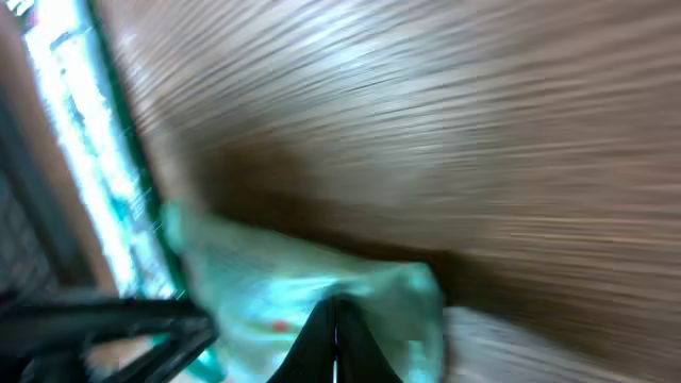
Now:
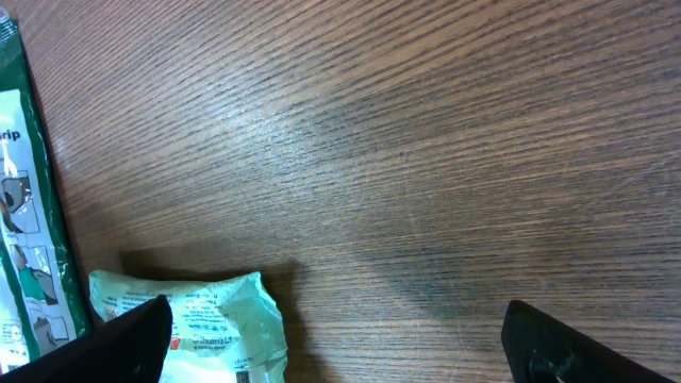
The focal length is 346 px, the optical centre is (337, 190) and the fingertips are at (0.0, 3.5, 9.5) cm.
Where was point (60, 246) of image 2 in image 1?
[138, 170]
